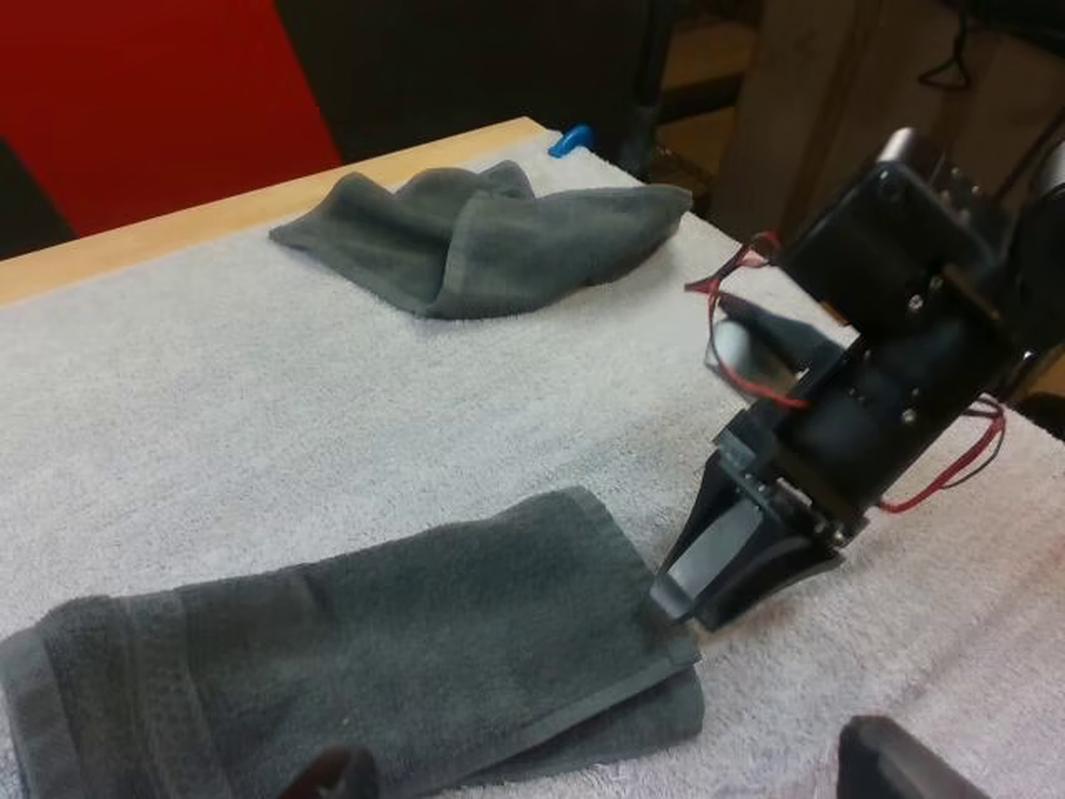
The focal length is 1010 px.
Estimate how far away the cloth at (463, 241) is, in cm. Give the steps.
Real size ~ 24.9 cm
Opposite edges: (313, 255), (678, 223)
Size in pixels = sqrt((678 - 313)**2 + (255 - 223)**2) = 366 px
Depth = focal length * real size / size in pixels = 1010 * 24.9 / 366 = 68.7 cm
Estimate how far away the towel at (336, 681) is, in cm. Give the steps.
Real size ~ 26.6 cm
Opposite edges: (20, 753), (653, 611)
Size in pixels = sqrt((653 - 20)**2 + (753 - 611)**2) = 649 px
Depth = focal length * real size / size in pixels = 1010 * 26.6 / 649 = 41.4 cm
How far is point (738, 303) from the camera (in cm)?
46.4
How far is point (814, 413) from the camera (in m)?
0.412
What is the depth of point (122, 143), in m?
1.073
